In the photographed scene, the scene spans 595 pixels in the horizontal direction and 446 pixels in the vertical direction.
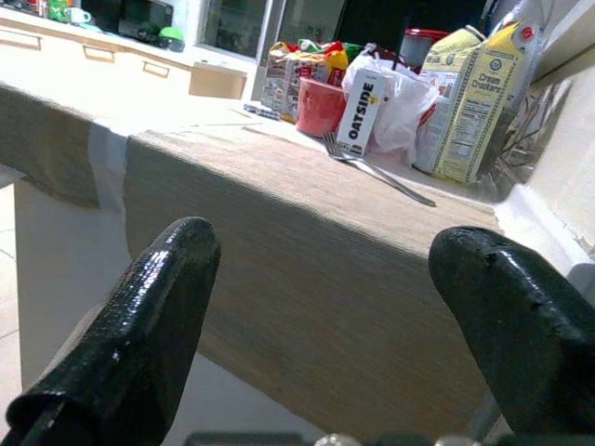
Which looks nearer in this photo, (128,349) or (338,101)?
(128,349)

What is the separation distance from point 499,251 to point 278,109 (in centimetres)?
69.4

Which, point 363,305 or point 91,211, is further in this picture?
point 91,211

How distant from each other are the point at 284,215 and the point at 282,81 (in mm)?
511

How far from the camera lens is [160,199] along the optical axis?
0.33 meters

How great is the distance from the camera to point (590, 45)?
1.433 ft

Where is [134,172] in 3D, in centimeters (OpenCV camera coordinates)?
(-14.4, -4.2, 33.1)

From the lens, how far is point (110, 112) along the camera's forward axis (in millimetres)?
385

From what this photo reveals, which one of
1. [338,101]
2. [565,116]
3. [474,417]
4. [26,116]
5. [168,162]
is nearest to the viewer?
[474,417]

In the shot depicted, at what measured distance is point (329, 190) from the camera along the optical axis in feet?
1.09

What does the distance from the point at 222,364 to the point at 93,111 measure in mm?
283

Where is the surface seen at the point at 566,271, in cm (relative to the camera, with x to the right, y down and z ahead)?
(16.1, 3.1, 22.2)

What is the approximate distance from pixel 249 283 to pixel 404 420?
16.0 cm

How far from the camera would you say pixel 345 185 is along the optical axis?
36.3 centimetres

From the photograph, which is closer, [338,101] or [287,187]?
[287,187]

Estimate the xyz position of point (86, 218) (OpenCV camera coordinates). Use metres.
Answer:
(-0.223, 0.000, 0.396)

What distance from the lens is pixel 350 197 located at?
329 millimetres

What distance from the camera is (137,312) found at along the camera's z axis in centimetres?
6.1

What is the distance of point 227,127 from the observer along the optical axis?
0.48 metres

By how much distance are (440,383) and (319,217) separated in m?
0.14

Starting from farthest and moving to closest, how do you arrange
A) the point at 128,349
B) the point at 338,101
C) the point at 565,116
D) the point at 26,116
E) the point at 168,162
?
the point at 338,101 → the point at 565,116 → the point at 26,116 → the point at 168,162 → the point at 128,349

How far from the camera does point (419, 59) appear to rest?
26.41 inches

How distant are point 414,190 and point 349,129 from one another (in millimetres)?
173
